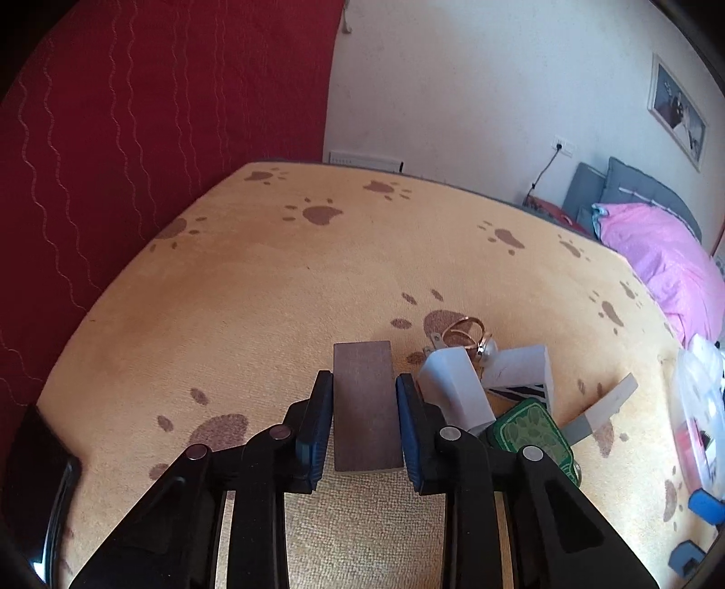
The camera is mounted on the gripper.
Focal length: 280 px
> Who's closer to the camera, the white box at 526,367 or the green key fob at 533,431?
The green key fob.
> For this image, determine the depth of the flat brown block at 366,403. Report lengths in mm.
112 millimetres.
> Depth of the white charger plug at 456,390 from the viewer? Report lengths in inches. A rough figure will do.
5 inches.
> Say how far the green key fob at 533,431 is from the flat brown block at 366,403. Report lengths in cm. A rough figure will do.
9 centimetres.
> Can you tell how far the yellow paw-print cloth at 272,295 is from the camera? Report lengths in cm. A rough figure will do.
18 centimetres.
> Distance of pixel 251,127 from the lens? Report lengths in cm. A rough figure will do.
41 centimetres.
